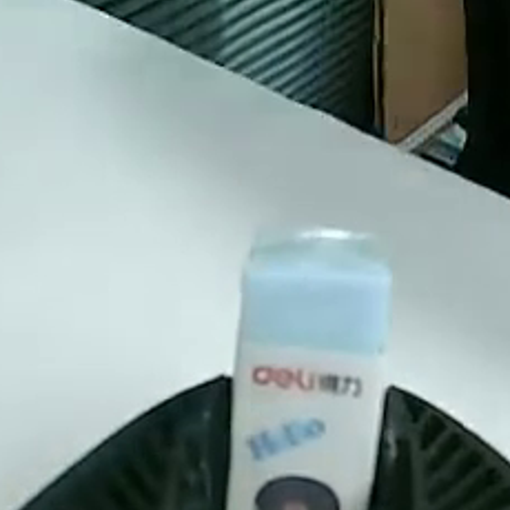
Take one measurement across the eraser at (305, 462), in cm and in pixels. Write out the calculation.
Physical span ≈ 1.8 cm
Edges: (232, 457), (374, 467)
Apparent span = sqrt((374 - 232)^2 + (467 - 457)^2) = 142 px
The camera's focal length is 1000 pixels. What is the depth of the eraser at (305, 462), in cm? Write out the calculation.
Distance = focal length * physical span / apparent span = 1000 * 1.8 / 142 = 12.7 cm
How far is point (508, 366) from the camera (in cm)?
40.3
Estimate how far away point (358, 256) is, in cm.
12.6
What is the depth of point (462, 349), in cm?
40.8
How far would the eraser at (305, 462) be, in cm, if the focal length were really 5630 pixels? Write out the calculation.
Distance = focal length * physical span / apparent span = 5630 * 1.8 / 142 = 71.4 cm
